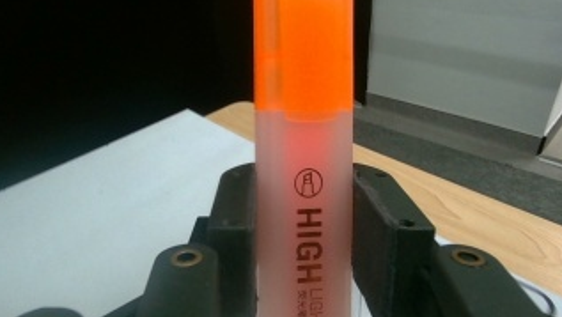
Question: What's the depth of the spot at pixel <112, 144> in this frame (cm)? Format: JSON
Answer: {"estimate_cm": 48.2}

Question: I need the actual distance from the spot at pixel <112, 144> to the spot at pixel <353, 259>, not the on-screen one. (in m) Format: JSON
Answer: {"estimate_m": 0.453}

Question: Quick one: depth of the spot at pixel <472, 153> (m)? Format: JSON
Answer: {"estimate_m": 1.483}

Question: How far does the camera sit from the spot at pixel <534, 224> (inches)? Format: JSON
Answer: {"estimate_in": 13.3}

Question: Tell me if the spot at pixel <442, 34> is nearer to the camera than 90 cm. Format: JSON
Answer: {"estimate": false}

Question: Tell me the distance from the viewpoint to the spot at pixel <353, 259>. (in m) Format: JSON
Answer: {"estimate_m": 0.095}

